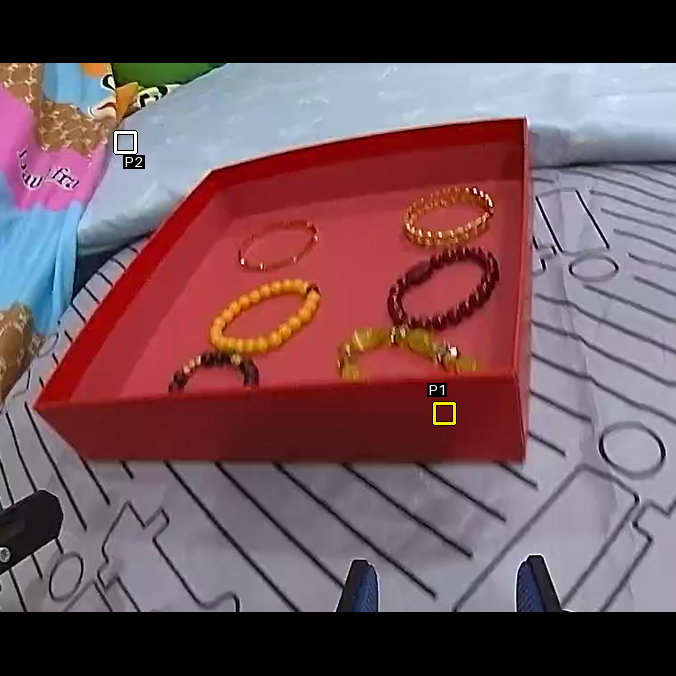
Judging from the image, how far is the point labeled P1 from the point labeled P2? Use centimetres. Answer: 64.5 centimeters.
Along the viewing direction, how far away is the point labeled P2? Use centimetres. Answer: 66.1 centimeters.
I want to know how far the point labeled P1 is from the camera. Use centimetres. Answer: 18.5 centimeters.
